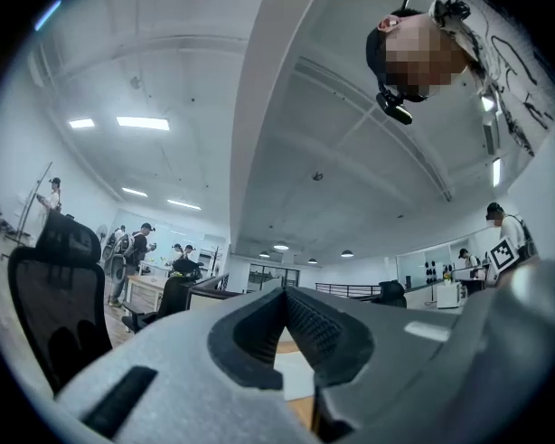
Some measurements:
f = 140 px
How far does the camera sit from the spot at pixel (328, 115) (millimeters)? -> about 1860 mm
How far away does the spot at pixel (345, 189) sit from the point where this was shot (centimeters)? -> about 342.3 cm
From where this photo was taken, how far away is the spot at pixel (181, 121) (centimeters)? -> about 216.0 cm
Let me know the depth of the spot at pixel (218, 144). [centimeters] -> about 276.4 cm
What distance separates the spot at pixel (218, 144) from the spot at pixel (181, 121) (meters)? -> about 0.969 m
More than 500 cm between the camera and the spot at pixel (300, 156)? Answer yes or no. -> no
